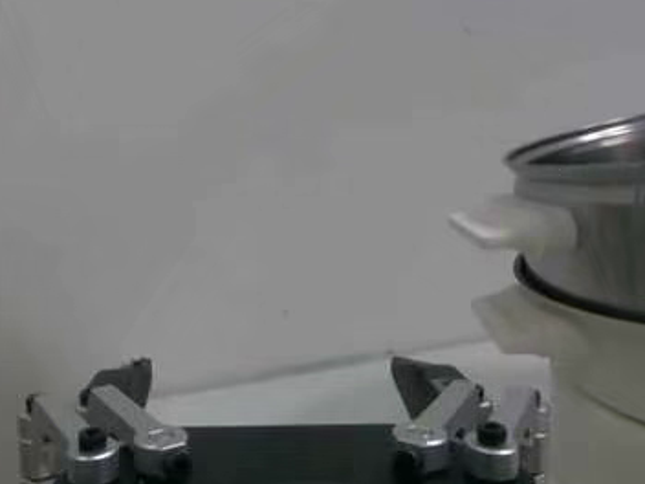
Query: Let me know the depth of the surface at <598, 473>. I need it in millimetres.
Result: 355
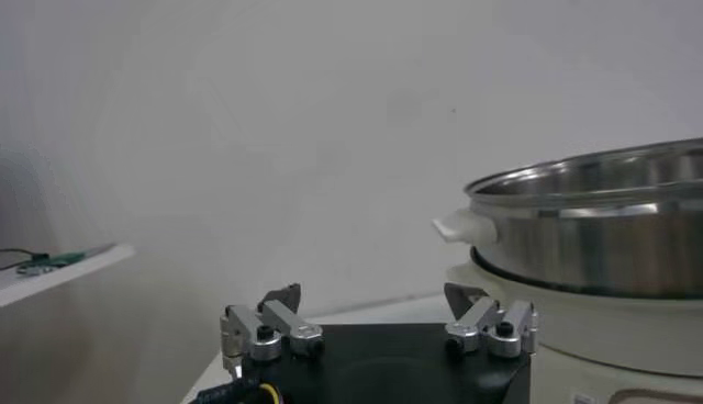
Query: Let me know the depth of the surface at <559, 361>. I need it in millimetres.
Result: 287
